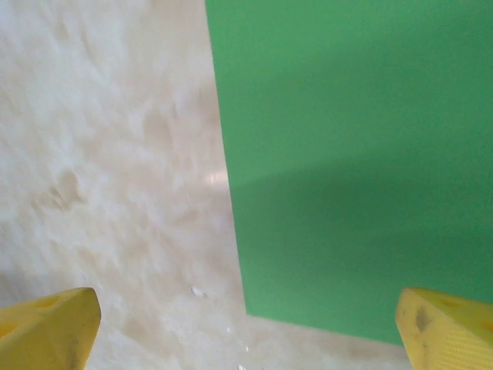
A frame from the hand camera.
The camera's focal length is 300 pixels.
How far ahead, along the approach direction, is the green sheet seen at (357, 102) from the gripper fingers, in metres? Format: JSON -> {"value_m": 0.054}
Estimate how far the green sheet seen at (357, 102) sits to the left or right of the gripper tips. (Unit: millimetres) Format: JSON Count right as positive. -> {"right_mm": 43}
